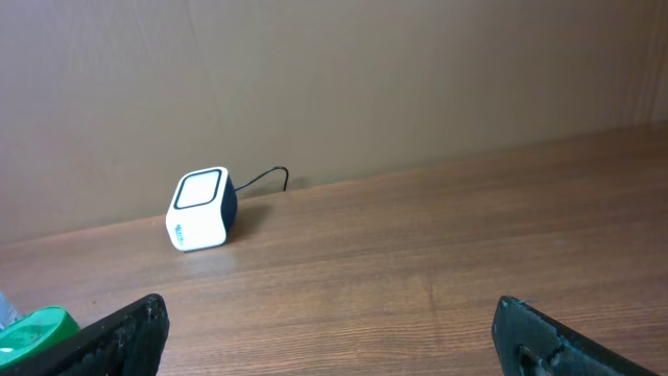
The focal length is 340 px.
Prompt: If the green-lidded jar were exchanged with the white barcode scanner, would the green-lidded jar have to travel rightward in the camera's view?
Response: Yes

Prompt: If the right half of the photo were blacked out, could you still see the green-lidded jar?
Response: Yes

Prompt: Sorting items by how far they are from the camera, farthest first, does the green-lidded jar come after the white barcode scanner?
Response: Yes

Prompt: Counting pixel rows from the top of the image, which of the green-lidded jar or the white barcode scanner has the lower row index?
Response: The white barcode scanner

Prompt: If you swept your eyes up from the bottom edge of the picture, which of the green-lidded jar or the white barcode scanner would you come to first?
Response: The green-lidded jar

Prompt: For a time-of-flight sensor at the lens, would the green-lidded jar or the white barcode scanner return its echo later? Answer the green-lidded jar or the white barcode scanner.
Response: The white barcode scanner

